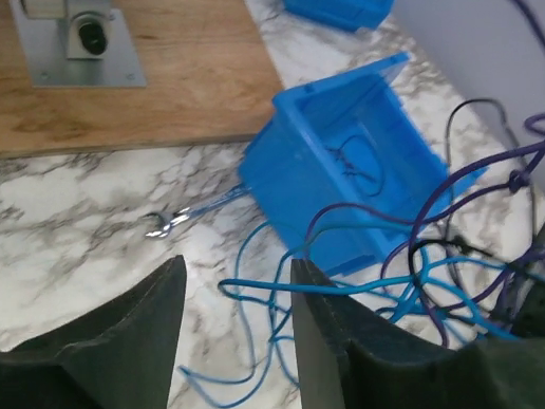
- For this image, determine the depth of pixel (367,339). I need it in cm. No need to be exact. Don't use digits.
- eight centimetres
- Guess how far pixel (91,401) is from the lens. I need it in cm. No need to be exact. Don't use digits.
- six centimetres
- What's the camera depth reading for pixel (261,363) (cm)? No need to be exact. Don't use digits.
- thirty-four centimetres
